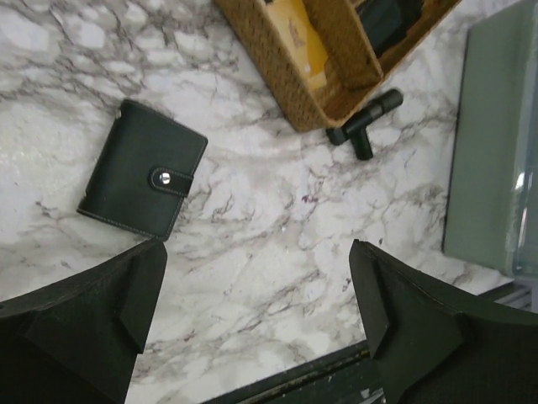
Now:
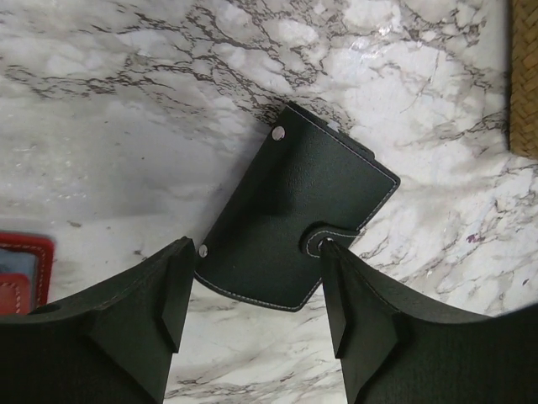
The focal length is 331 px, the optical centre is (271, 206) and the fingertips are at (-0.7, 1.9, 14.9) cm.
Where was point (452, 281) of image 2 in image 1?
[309, 238]
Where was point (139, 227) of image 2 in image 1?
[38, 184]
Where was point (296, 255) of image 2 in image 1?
[148, 189]
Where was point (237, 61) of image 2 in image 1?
[89, 82]
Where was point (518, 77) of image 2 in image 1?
[274, 80]
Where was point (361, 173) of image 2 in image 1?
[178, 134]
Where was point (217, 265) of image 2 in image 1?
[91, 198]
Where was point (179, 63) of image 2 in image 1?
[54, 84]
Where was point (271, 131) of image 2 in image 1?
[115, 115]
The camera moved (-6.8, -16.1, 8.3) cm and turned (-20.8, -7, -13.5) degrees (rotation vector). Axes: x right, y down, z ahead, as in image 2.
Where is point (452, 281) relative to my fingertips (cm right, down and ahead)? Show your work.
Match in image 1: (309, 238)
Lens distortion: small
With the camera's turn undone = (309, 238) rotated by (20.8, 7, 13.5) degrees = (358, 130)
Parallax in y = 130 - 281 = -151 px
Pixels from centre = 130 - 206 = -76 px
Depth = (focal length * move down - pixels from centre * move ahead) / parallax = (331 * (-16.1) - (-76) * 8.3) / (-151) = (-5329.1 - (-630.8)) / (-151) = -4698.3 / (-151) = 31.1 cm
Right of the camera ~ 17.2 cm
Down from the camera ~ 7.2 cm
From the fingertips = (right, down, depth) - fingertips = (17.2, 7.2, 31.1) - (-0.7, 1.9, 14.9) = (17.9, 5.3, 16.2) cm
Is that point where the fingertips would close? no
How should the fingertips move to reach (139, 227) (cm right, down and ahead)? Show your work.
Match in image 1: (38, 184)
Lens distortion: small
With the camera's turn undone = (38, 184) rotated by (20.8, 7, 13.5) degrees = (96, 8)
Parallax in y = 8 - 227 = -219 px
Pixels from centre = 8 - 206 = -198 px
Depth = (focal length * move down - pixels from centre * move ahead) / parallax = (331 * (-16.1) - (-198) * 8.3) / (-219) = (-5329.1 - (-1643.4)) / (-219) = -3685.7 / (-219) = 16.8 cm
Right of the camera = (x - centre x) * depth / focal length = (139 - 271) * 16.8 / 331 = -6.7 cm
Down from the camera = (y - centre y) * depth / focal length = (227 - 206) * 16.8 / 331 = 1.1 cm
From the fingertips = (right, down, depth) - fingertips = (-6.7, 1.1, 16.8) - (-0.7, 1.9, 14.9) = (-6.0, -0.8, 1.9) cm
Is that point where the fingertips would close? no
